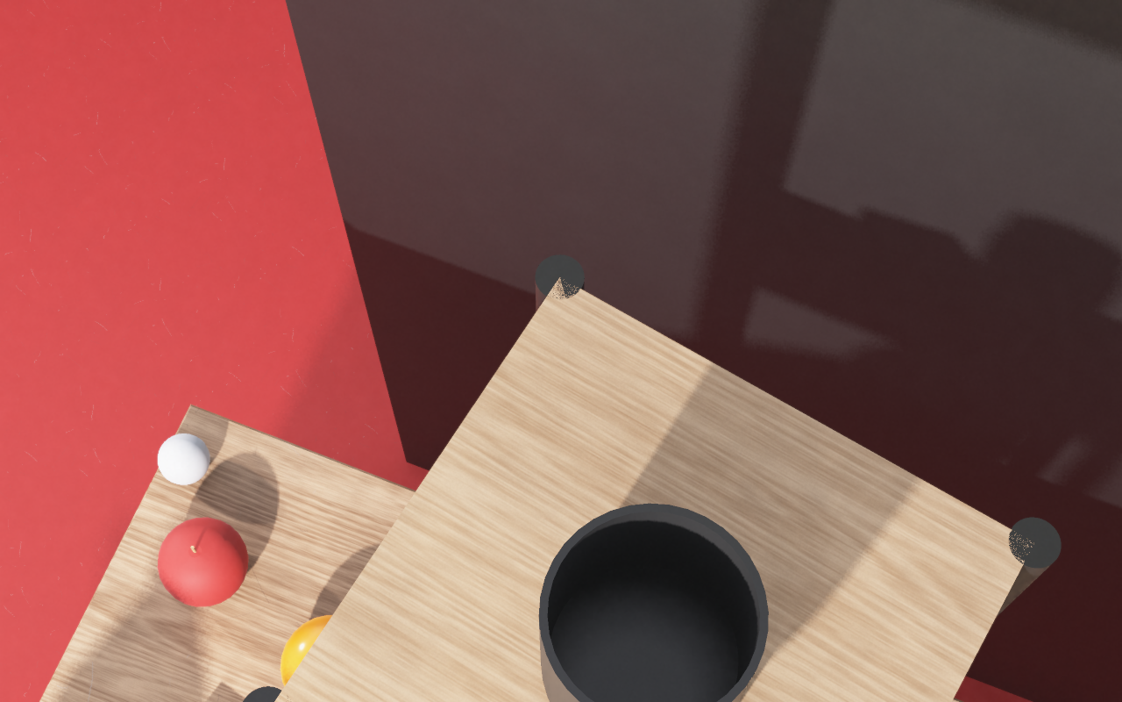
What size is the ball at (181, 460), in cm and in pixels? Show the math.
Real size ≈ 3.9 cm
Opposite edges: (165, 477), (202, 440)
Size in pixels = √((202 - 165)² + (477 - 440)²) = 52 px
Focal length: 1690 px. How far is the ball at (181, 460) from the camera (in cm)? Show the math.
Distance from the camera = focal length · real size / size in pixels = 1690 · 3.9 / 52 = 126.8 cm
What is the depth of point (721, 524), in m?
0.676
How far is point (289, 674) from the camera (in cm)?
121.7
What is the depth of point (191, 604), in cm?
126.0
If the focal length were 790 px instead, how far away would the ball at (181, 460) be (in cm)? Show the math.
Distance from the camera = focal length · real size / size in pixels = 790 · 3.9 / 52 = 59.2 cm
